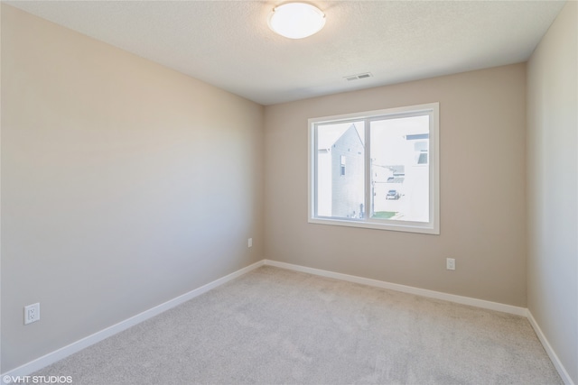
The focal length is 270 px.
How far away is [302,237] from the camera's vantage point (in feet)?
12.5

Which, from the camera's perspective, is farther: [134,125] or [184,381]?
[134,125]

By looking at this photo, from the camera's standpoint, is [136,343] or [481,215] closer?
[136,343]

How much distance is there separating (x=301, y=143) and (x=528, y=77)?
2411 millimetres

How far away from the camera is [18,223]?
5.79 feet

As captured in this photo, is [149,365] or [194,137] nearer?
[149,365]

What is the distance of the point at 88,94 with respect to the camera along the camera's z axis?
210 centimetres

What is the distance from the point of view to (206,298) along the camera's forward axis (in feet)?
9.66

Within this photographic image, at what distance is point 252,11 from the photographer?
1.78 m

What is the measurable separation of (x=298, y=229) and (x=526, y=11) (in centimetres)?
302

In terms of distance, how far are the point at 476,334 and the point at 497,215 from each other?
1131 mm

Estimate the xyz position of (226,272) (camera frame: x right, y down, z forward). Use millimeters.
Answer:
(-793, 1015, 3457)

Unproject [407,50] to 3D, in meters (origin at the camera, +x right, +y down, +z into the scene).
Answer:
(1.00, -1.20, 2.30)

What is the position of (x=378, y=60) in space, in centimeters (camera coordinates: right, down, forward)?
(83, -121, 252)

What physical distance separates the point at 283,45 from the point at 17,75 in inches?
71.4

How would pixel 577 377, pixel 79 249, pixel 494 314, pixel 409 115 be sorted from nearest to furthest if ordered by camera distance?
1. pixel 577 377
2. pixel 79 249
3. pixel 494 314
4. pixel 409 115

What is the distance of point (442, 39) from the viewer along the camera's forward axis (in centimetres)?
212

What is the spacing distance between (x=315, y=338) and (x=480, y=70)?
9.64ft

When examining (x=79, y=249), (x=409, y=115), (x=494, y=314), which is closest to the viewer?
(x=79, y=249)

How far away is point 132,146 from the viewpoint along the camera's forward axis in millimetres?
2398

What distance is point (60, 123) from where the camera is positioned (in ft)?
6.40

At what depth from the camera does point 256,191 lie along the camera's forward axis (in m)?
3.97

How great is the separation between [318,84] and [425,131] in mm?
1316
